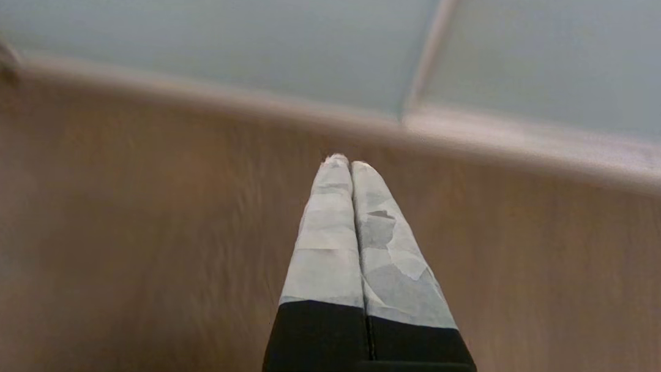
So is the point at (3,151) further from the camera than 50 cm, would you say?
yes
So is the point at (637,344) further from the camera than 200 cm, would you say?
no
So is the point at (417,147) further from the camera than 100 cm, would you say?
no
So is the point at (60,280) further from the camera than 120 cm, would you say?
no
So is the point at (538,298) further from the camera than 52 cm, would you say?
yes
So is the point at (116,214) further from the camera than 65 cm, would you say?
yes
